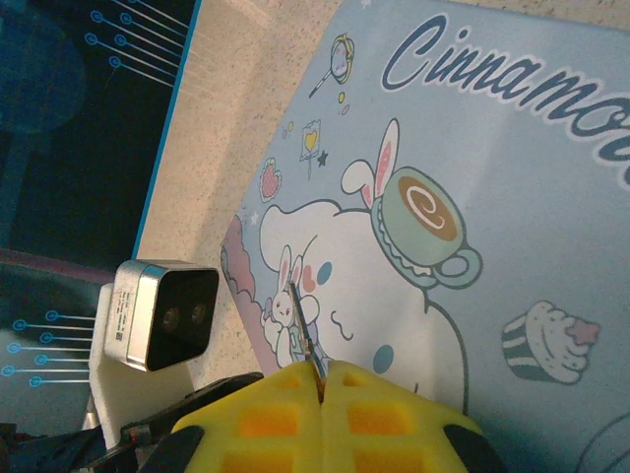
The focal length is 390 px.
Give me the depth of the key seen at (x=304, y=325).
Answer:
118 mm
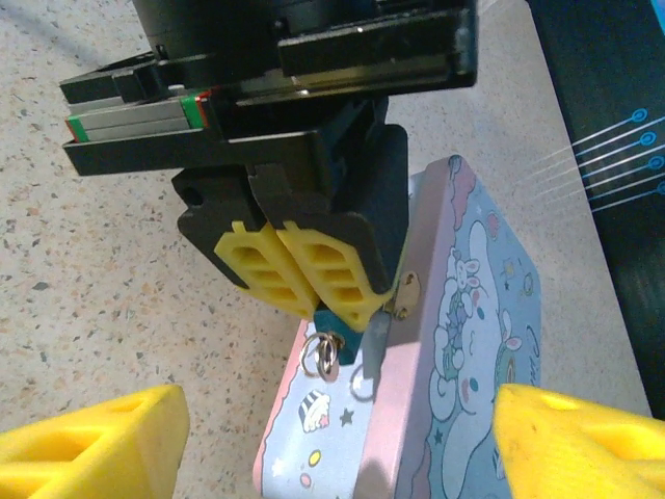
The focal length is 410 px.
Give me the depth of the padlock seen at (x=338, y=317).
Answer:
141 mm
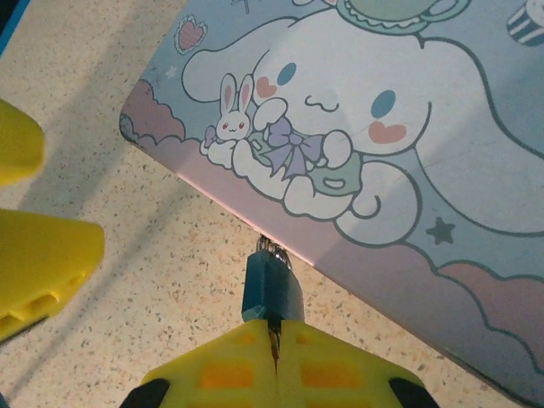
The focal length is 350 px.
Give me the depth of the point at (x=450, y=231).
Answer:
77 mm
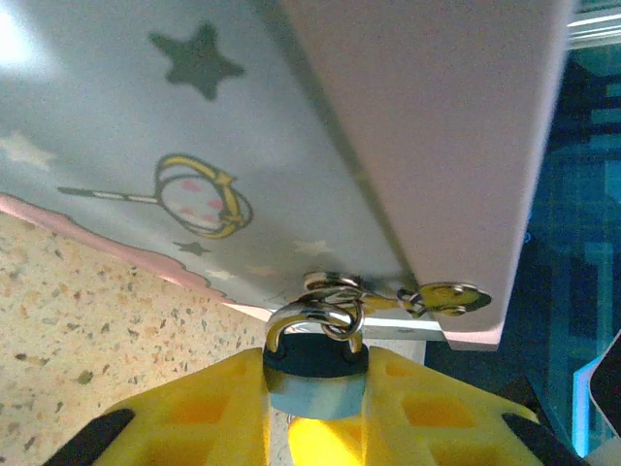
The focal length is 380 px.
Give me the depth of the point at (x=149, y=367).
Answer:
110 mm
